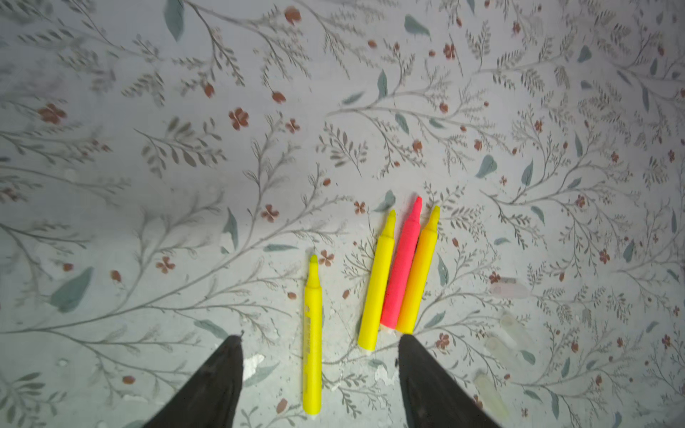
Give me the depth of the lone yellow pen located at (313, 325).
A) 4.9 inches B) 7.9 inches C) 3.1 inches D) 1.9 inches
B
Next: pixel (452, 261) or pixel (105, 79), which is closer to the camera?
A) pixel (105, 79) B) pixel (452, 261)
A
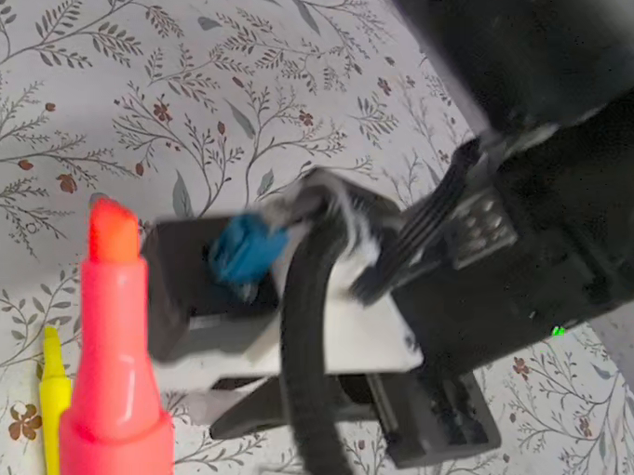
Give me the depth of pixel (192, 137).
A) 10.0 inches B) 16.2 inches C) 6.2 inches
B
Next: pixel (151, 399) or pixel (549, 164), which is closer to the camera?
A) pixel (151, 399) B) pixel (549, 164)
A
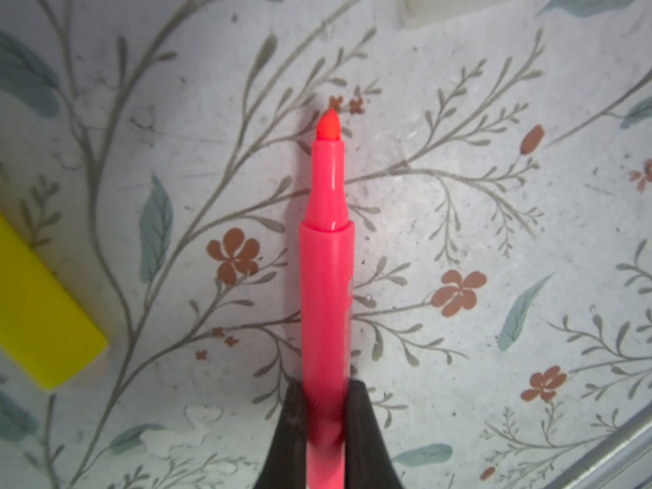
Give me the depth of pixel (12, 458).
A) 3.7 inches B) 1.8 inches
A
Next: pixel (130, 59) or pixel (508, 427), which is closer to the camera?
A) pixel (508, 427) B) pixel (130, 59)
B
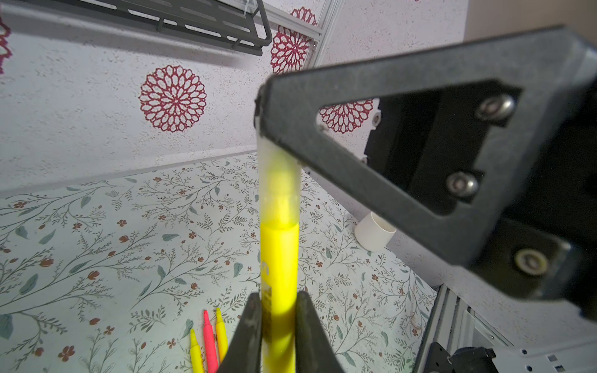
Give me the depth of pixel (191, 99).
A) 12.2 inches B) 6.5 inches C) 3.4 inches D) 22.9 inches
D
Next: the yellow pen located at (280, 258) or pixel (322, 20), which is closer to the camera?
A) pixel (322, 20) B) the yellow pen located at (280, 258)
B
